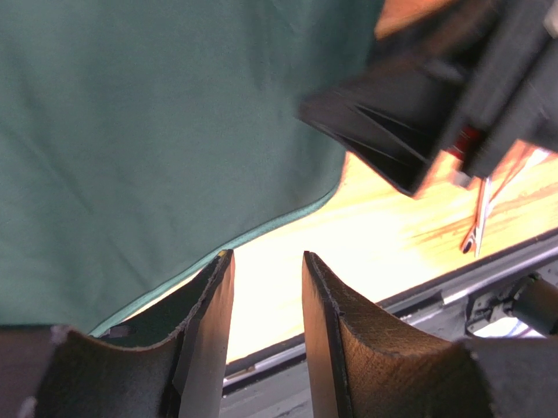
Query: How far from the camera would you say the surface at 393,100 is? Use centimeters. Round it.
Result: 17 centimeters.
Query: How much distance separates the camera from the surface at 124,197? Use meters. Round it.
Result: 0.22 meters.
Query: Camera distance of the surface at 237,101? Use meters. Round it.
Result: 0.23 meters.
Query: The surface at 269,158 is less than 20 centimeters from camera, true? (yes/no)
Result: No.
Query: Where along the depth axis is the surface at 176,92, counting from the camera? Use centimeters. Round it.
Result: 21 centimeters.
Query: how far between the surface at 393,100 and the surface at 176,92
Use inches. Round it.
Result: 5 inches.
